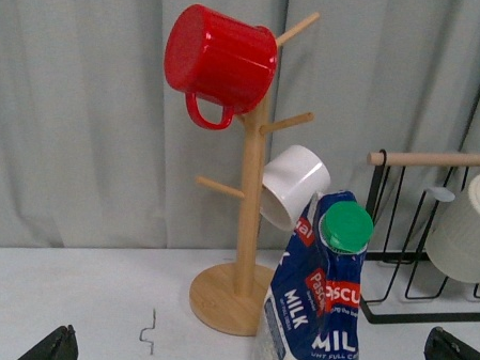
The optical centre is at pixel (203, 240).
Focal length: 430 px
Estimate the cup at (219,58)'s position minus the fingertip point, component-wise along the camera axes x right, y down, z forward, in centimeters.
0.3, -15.7, 21.4
